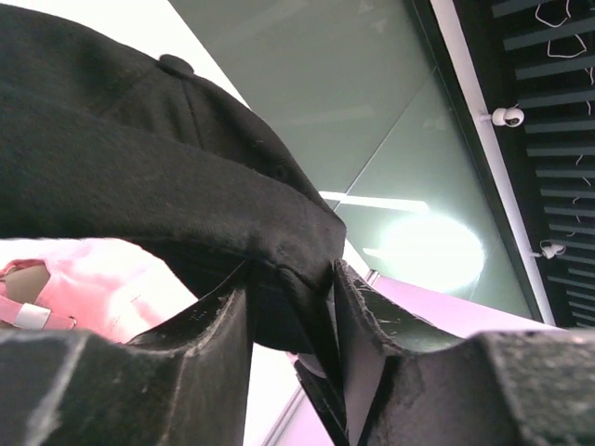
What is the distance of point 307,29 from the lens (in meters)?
1.10

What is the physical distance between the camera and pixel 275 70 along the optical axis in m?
1.05

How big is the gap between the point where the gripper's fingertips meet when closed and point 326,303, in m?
0.02

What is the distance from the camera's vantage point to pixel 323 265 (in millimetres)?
156

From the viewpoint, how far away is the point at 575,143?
5.324 ft

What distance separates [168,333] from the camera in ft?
0.25

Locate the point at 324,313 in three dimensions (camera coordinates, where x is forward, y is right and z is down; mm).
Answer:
(146, 10, 36)

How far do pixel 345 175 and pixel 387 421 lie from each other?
1239 millimetres

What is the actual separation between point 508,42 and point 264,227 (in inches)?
68.53

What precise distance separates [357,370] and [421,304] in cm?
113.0

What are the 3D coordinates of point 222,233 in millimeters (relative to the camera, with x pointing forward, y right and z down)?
(120, -26, 3)

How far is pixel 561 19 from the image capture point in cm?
132.0

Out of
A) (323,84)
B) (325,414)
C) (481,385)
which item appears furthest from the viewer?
(323,84)

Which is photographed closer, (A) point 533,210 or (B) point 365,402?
(B) point 365,402

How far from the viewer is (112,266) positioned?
0.34m

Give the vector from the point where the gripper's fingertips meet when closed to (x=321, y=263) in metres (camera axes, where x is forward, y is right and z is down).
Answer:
(0.006, 0.011, -0.002)

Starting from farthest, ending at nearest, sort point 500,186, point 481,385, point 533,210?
point 533,210
point 500,186
point 481,385

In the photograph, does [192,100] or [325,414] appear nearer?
[192,100]

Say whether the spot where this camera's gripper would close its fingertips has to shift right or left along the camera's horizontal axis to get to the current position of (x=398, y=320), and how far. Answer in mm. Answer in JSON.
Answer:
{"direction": "right", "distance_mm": 25}

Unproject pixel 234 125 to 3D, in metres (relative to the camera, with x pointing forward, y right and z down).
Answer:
(0.162, -0.029, -0.044)

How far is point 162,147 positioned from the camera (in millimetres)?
114

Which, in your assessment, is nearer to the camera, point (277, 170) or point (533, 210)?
point (277, 170)

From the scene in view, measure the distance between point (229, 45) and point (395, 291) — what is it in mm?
904

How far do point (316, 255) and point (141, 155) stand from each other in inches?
3.11

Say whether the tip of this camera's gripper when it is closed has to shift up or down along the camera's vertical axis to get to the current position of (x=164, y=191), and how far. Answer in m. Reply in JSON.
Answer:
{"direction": "up", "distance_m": 0.028}

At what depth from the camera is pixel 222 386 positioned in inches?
3.14

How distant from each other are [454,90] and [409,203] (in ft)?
1.75
